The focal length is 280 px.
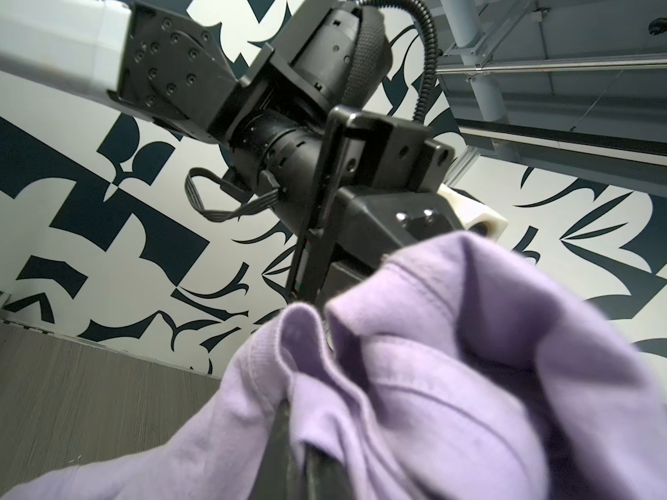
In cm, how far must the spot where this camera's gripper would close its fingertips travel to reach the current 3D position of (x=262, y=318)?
73.1

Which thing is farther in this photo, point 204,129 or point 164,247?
point 164,247

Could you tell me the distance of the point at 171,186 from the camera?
0.523m

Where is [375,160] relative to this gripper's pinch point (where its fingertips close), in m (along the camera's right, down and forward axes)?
(0.029, -0.088, 0.033)

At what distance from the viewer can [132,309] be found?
0.595 metres

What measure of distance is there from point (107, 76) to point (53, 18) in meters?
0.046

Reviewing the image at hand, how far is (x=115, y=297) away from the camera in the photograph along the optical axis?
0.565m

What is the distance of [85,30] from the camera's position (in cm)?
16.3

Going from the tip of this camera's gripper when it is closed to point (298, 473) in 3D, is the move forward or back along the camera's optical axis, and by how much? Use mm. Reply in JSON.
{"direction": "back", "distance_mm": 32}

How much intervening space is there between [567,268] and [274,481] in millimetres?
723

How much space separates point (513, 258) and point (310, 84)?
151 mm

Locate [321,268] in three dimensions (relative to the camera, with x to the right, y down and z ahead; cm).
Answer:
(-0.7, 0.8, 13.0)

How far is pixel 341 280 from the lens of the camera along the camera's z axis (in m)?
0.124

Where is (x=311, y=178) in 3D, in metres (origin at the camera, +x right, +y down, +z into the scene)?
(-0.013, -0.036, 0.151)

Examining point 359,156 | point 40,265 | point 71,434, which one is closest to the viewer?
point 359,156

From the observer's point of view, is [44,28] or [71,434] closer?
[44,28]

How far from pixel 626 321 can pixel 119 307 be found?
3.174 feet

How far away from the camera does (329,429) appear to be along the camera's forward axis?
0.234 feet

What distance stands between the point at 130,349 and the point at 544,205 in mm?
1016

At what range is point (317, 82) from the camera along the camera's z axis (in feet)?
0.574

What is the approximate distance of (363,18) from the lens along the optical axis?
0.567 ft

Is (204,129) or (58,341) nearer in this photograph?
(204,129)

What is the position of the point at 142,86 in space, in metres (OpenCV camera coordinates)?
(-0.124, -0.100, 0.170)

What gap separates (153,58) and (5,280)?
1.952 feet

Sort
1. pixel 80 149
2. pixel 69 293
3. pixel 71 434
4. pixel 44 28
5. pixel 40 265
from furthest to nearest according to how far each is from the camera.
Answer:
pixel 69 293 > pixel 40 265 > pixel 80 149 > pixel 71 434 > pixel 44 28

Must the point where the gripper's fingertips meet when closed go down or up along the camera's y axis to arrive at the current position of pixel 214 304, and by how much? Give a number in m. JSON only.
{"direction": "down", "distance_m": 0.081}

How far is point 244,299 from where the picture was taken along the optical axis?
72.8cm
